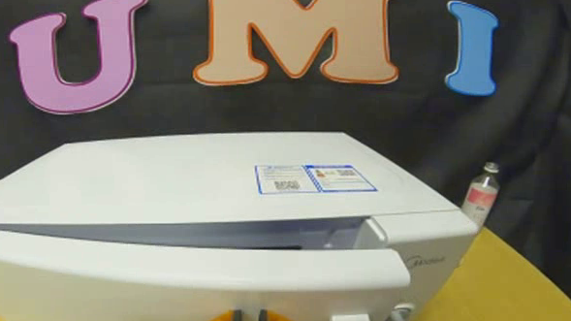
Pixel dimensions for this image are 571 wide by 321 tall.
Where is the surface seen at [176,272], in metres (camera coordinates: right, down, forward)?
(-0.050, 0.058, 0.127)

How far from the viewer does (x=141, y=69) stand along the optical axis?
18.62 inches

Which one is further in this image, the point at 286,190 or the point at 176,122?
the point at 176,122

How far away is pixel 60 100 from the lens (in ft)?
1.559

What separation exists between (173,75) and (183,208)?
382mm

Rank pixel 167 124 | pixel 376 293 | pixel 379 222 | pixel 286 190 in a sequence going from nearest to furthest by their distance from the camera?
pixel 376 293 → pixel 379 222 → pixel 286 190 → pixel 167 124

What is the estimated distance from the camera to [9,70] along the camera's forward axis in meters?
0.428

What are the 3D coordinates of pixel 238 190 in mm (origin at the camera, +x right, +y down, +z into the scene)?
(-33, 24, 214)

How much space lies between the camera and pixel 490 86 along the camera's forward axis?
1.718 feet

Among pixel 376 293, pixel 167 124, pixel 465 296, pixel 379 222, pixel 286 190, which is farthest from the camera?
pixel 167 124

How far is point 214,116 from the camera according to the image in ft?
1.734

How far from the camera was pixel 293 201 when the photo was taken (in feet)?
0.663

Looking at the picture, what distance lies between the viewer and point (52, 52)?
17.17 inches

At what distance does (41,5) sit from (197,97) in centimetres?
42.7

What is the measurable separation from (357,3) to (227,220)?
0.477 m

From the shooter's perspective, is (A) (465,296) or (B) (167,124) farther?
(B) (167,124)

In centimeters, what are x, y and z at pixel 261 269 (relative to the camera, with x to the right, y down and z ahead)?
(-1.1, 5.7, 13.5)

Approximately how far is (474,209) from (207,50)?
606 millimetres

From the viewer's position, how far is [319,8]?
454 millimetres

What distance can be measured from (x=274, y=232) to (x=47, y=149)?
592mm

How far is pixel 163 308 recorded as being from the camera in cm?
13.4

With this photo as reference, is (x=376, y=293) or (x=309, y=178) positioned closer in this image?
(x=376, y=293)

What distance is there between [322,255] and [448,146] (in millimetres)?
581
